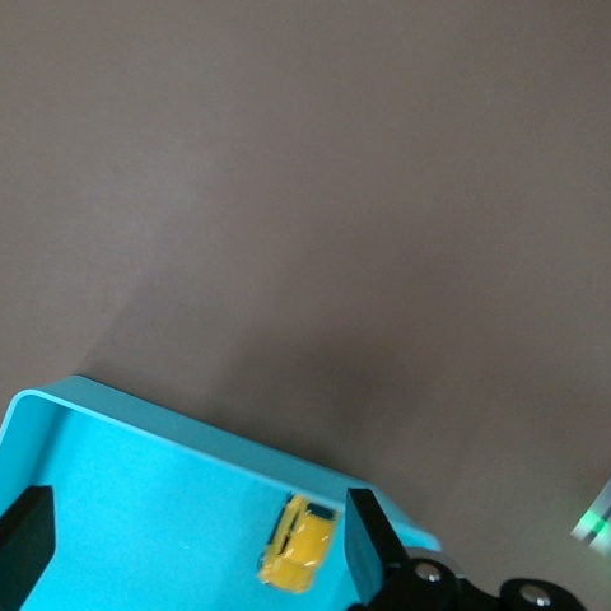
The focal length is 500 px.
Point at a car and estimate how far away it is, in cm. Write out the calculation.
Pixel: (295, 553)
Opposite edges: (272, 534), (325, 558)
Size in pixels = √((325 − 272)² + (558 − 534)²) = 58 px
Real size ≈ 4.7 cm
Depth = focal length × real size ÷ size in pixels = 500 × 4.7 ÷ 58 = 40.5 cm
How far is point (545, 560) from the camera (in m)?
0.465
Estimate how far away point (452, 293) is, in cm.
44.3
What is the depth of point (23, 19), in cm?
41.0
